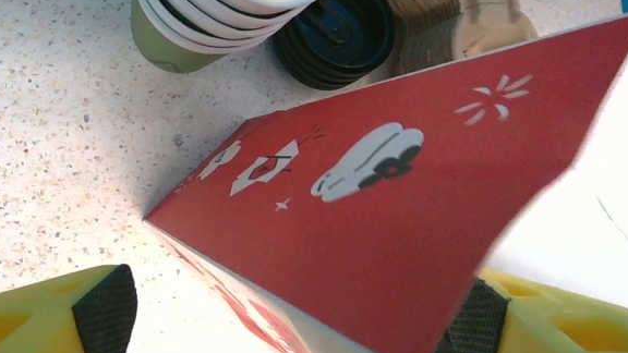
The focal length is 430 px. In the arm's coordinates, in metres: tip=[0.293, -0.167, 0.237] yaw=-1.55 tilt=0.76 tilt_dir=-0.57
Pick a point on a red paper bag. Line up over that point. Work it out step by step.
Red paper bag: pixel (343, 219)
Where the gripper would land: (290, 288)
Error right in the picture ≈ 0.020 m
Error up in the picture ≈ 0.015 m
Picture right, in the arm's axes = (cos(yaw), sin(yaw)) = (cos(-1.55), sin(-1.55)) = (0.021, -1.000)
Picture up, in the arm's axes = (-sin(yaw), cos(yaw)) = (1.000, 0.021)
Move = error right × picture right + error up × picture up = 0.020 × (0.021, -1.000) + 0.015 × (1.000, 0.021) = (0.015, -0.020) m
Target = tip + move = (0.293, -0.167) + (0.015, -0.020) = (0.308, -0.187) m
Distance to move = √(0.015² + (-0.020)²) = 0.025 m
Lined up to begin with (within 0.02 m)? 0.025 ≥ 0.02, so no
